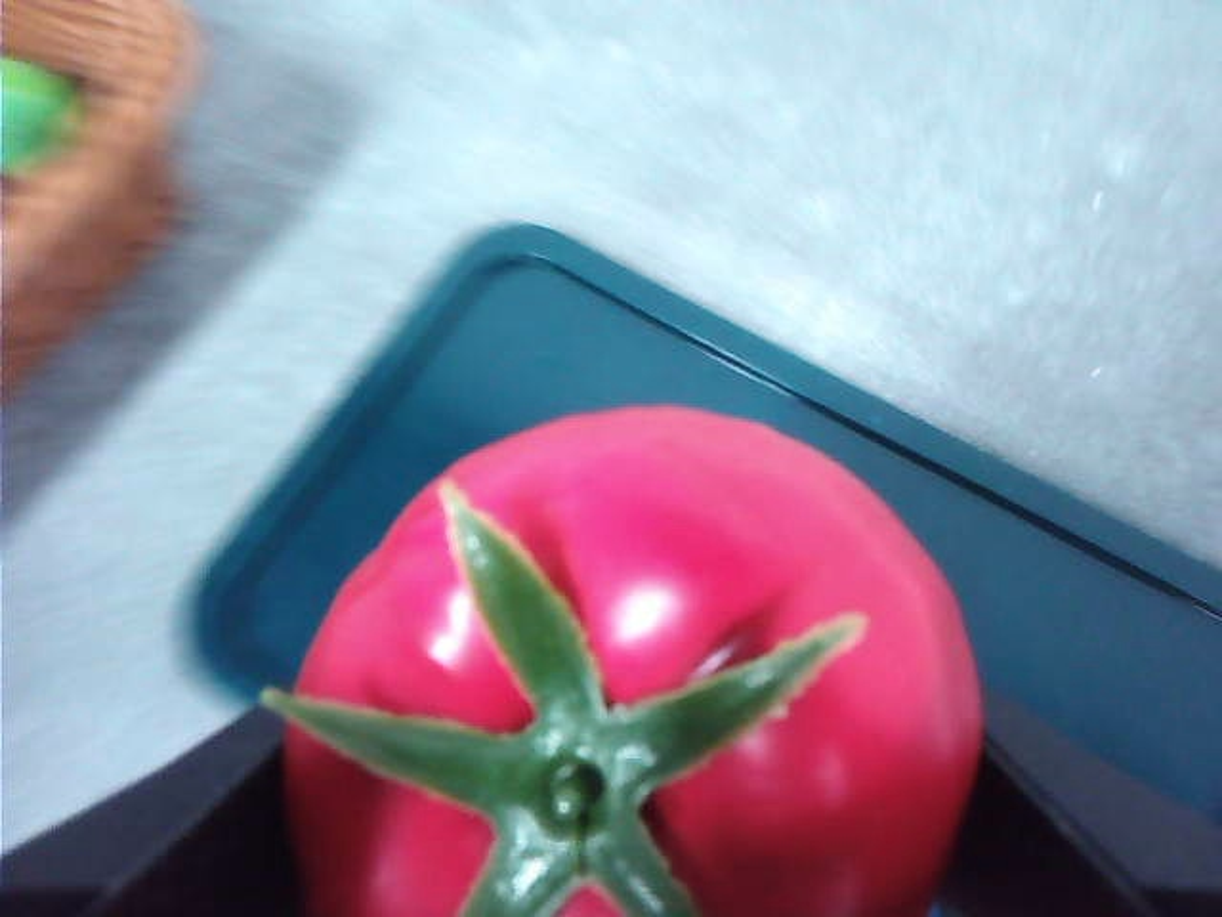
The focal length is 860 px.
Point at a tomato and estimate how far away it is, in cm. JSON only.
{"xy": [707, 545], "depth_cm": 7.9}
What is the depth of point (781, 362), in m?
0.25
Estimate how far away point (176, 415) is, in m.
0.26
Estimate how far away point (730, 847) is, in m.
0.07
